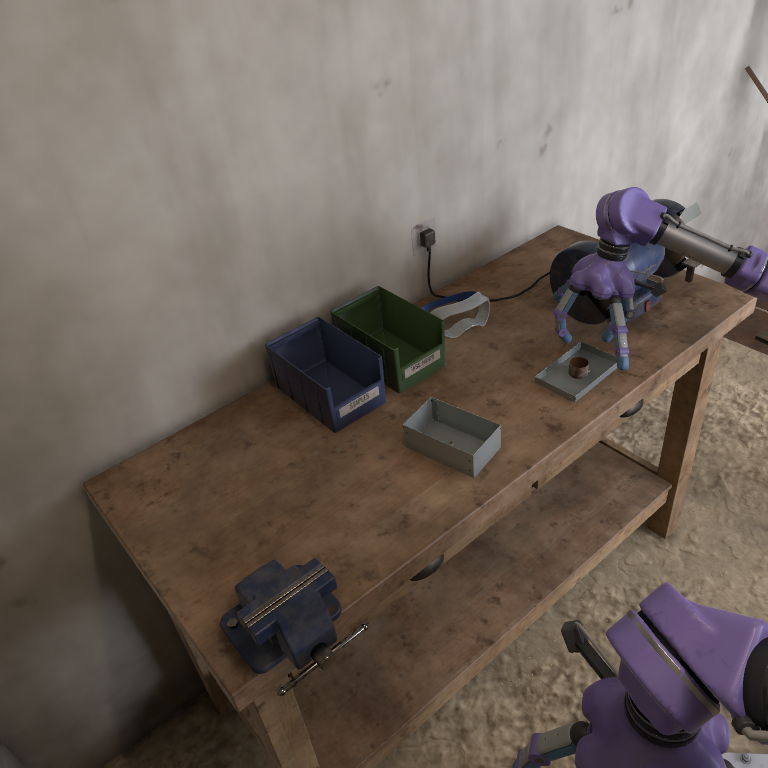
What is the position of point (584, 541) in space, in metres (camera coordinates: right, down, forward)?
(0.563, 0.442, 1.987)

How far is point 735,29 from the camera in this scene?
7.562 ft

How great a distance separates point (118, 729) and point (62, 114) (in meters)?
1.52

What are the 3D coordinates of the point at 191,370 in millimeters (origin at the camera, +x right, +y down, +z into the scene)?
(-411, -29, 1512)

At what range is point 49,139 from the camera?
114.2 cm

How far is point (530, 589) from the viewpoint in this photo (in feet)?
6.18

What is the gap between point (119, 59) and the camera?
3.798 feet

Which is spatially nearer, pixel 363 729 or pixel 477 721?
pixel 363 729

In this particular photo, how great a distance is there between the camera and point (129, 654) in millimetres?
1758

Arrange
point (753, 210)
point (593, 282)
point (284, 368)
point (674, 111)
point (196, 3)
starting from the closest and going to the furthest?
point (196, 3), point (593, 282), point (284, 368), point (674, 111), point (753, 210)

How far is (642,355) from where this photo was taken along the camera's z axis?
1597 millimetres

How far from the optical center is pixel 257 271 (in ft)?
4.96

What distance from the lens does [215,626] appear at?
45.43 inches

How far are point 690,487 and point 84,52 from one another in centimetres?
218.6

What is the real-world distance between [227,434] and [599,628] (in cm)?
124.2

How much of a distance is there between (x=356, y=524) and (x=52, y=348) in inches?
25.31

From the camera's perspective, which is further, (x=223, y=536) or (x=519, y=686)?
(x=519, y=686)

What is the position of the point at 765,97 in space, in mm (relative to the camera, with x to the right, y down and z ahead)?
(1316, -988, 2440)

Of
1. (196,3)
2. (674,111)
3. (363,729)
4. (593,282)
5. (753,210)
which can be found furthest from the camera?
(753,210)

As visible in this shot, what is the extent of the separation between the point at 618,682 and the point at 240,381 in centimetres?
115.6

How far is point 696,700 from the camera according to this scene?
1.589ft

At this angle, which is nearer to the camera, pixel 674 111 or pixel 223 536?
pixel 223 536

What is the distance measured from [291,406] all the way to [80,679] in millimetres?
842
